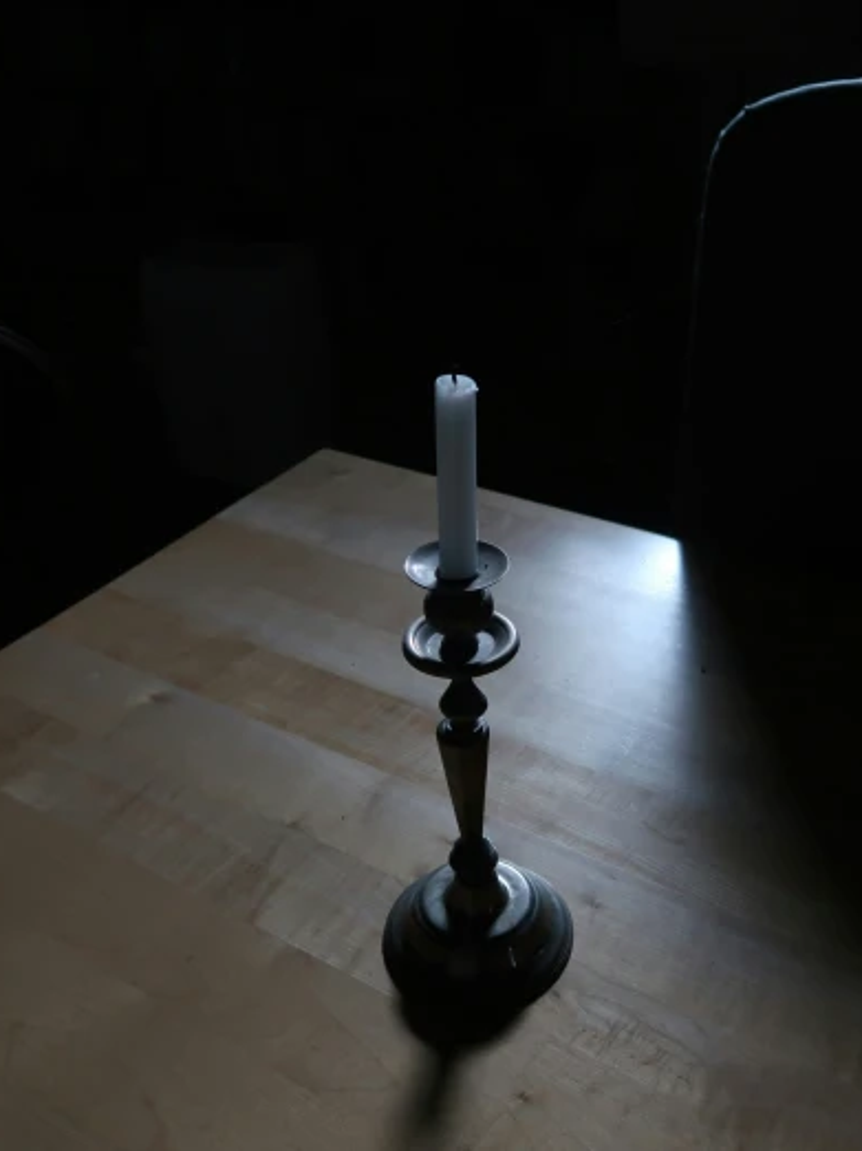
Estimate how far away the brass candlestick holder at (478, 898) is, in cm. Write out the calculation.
Edge pixels: (478, 544), (475, 1014)
Actual span ≈ 27.7 cm
Span in the image = √((478 - 475)² + (1014 - 544)²) = 470 px
Focal length ≈ 1190 px
Depth = focal length · actual span / span in the image = 1190 · 27.7 / 470 = 70.1 cm
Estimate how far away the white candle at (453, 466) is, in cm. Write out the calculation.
Edge pixels: (455, 374), (459, 582)
Actual span ≈ 10.4 cm
Span in the image = √((459 - 455)² + (582 - 374)²) = 208 px
Depth = focal length · actual span / span in the image = 1190 · 10.4 / 208 = 59.5 cm
